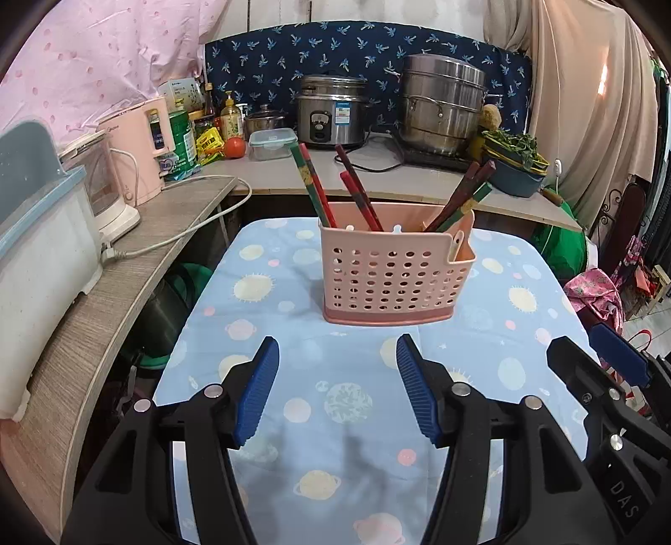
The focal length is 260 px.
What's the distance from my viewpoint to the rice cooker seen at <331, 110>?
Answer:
0.691 m
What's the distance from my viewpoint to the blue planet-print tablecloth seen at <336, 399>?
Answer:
0.261 m
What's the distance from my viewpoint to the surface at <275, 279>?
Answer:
0.403 m
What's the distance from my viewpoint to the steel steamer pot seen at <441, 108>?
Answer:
0.581 m
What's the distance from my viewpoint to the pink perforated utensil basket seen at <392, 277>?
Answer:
0.282 m
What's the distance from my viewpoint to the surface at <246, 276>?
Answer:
0.407 m
